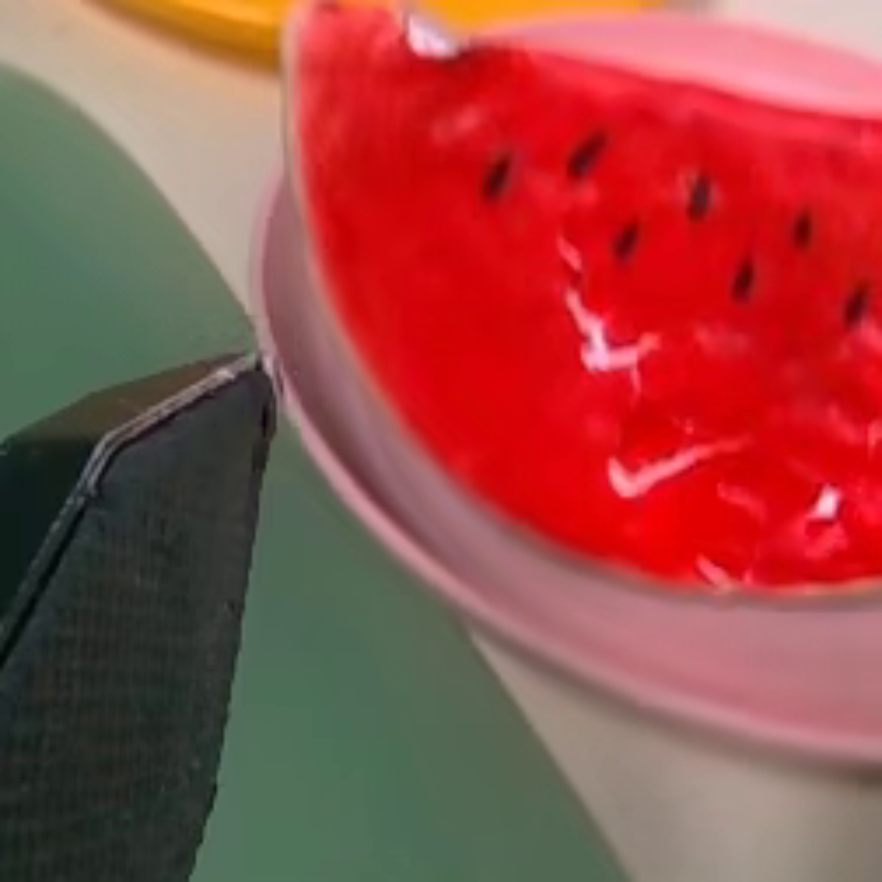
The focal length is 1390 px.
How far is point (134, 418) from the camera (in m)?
0.080
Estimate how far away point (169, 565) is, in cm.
8.0
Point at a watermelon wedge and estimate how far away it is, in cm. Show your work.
Location: (733, 341)
Edges: (727, 585), (807, 109)
Size in pixels = sqrt((807 - 727)**2 + (585 - 109)**2) = 483 px
Physical size ~ 7.8 cm
Depth = focal length * physical size / size in pixels = 1390 * 7.8 / 483 = 22.4 cm
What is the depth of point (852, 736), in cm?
20.7
